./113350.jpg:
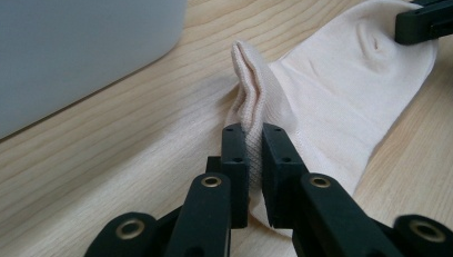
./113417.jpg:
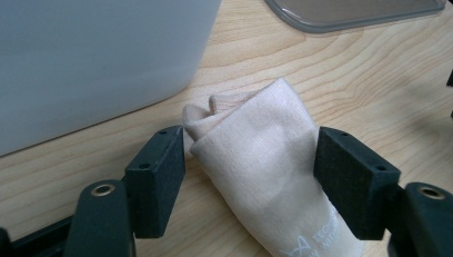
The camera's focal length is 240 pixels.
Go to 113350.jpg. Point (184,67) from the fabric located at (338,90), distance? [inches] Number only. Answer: 4.0
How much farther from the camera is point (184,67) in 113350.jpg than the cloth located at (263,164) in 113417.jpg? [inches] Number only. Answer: 2.5
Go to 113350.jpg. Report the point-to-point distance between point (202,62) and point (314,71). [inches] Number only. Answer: 3.0
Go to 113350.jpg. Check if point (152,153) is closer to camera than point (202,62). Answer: yes
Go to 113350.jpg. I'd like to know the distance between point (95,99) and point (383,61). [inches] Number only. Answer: 7.7
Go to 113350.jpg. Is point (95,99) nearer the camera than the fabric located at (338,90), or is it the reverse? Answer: point (95,99)
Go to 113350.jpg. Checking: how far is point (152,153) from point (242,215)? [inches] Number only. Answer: 2.4
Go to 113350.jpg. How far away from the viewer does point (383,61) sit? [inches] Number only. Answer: 7.0
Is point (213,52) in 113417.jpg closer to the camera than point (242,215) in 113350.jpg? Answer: no
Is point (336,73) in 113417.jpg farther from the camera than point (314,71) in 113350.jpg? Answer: yes
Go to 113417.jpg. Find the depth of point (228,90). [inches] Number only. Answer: 6.0
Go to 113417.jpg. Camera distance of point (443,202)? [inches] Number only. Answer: 2.1
